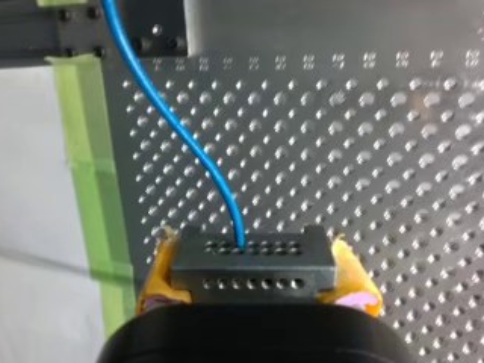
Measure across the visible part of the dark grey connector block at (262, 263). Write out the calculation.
Real size ≈ 4.0 cm
Edges: (171, 265), (333, 263)
Size in the image = √((333 - 171)² + (265 - 263)²) = 162 px
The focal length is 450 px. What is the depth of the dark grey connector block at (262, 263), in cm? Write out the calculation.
Depth = focal length · real size / size in the image = 450 · 4.0 / 162 = 11.1 cm
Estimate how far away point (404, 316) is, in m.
0.345
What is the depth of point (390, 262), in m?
0.337
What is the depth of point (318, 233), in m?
0.124
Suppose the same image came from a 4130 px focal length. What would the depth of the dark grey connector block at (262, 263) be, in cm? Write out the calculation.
Depth = focal length · real size / size in the image = 4130 · 4.0 / 162 = 102.0 cm
